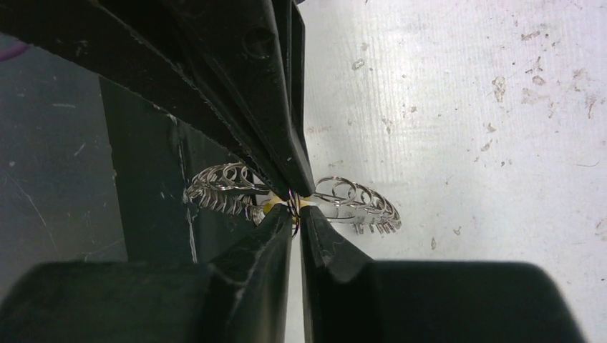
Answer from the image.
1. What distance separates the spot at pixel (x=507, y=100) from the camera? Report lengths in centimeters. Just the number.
26.6
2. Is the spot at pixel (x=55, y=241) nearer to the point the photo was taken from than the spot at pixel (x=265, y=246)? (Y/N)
N
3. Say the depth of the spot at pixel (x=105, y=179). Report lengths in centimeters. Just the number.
30.5
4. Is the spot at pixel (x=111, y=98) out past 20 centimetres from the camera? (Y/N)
Y
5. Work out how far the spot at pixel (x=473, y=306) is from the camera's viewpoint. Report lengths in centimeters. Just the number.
3.1
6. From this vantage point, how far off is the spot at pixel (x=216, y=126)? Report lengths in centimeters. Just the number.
10.2
